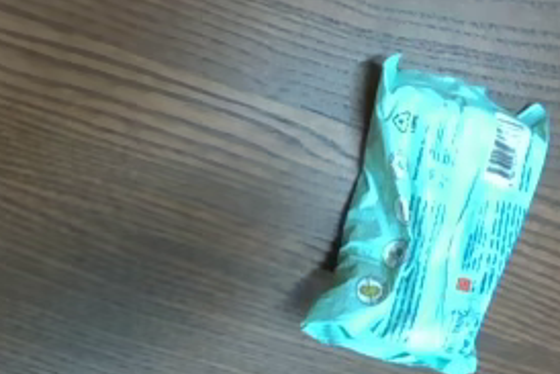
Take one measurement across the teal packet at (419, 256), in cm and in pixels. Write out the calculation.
Physical size ≈ 11.9 cm
Edge pixels: (387, 360), (472, 87)
Size in pixels = √((472 − 387)² + (360 − 87)²) = 286 px
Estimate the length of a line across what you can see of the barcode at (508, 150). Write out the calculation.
Physical size ≈ 2.6 cm
Edge pixels: (502, 183), (514, 121)
Size in pixels = √((514 − 502)² + (183 − 121)²) = 63 px
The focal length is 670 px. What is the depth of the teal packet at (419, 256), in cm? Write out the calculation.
Depth = focal length × physical size ÷ size in pixels = 670 × 11.9 ÷ 286 = 27.9 cm
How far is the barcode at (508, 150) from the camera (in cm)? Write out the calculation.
Depth = focal length × physical size ÷ size in pixels = 670 × 2.6 ÷ 63 = 27.7 cm
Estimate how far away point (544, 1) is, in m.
0.289
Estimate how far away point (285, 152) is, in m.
0.289
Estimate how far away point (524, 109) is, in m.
0.295
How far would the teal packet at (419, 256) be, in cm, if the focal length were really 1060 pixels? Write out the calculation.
Depth = focal length × physical size ÷ size in pixels = 1060 × 11.9 ÷ 286 = 44.1 cm
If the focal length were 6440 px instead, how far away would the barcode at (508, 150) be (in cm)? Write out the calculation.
Depth = focal length × physical size ÷ size in pixels = 6440 × 2.6 ÷ 63 = 265.8 cm
